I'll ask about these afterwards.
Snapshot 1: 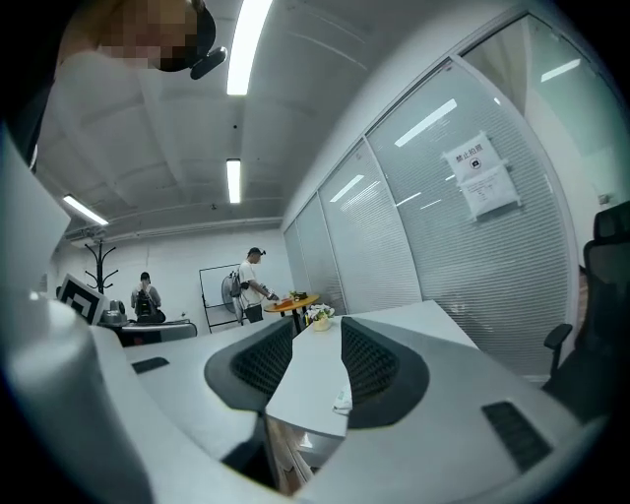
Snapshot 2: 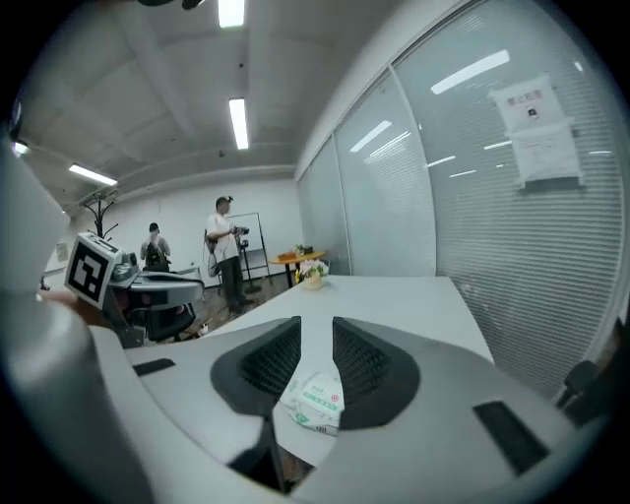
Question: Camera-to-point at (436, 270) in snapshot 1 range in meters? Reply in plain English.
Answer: The range from the camera to the point at (436, 270) in snapshot 1 is 0.95 m.

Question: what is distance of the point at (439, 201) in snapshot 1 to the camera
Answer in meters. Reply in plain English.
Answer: The point at (439, 201) in snapshot 1 has a depth from the camera of 0.87 m.

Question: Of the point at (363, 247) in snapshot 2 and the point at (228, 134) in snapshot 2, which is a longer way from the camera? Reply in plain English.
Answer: Measured from the camera, the farther of the point at (363, 247) in snapshot 2 and the point at (228, 134) in snapshot 2 is the point at (228, 134) in snapshot 2.

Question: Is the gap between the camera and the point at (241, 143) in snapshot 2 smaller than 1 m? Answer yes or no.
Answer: no

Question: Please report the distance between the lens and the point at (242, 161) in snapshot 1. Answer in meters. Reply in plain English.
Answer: In camera coordinates, the point at (242, 161) in snapshot 1 has a depth of 2.92 m.

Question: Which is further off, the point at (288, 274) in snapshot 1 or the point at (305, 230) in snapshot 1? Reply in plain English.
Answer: Ranking the point at (288, 274) in snapshot 1 and the point at (305, 230) in snapshot 1 by depth, the farther comes out as the point at (288, 274) in snapshot 1.

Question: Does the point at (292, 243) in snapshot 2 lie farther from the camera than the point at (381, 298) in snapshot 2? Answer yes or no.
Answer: yes

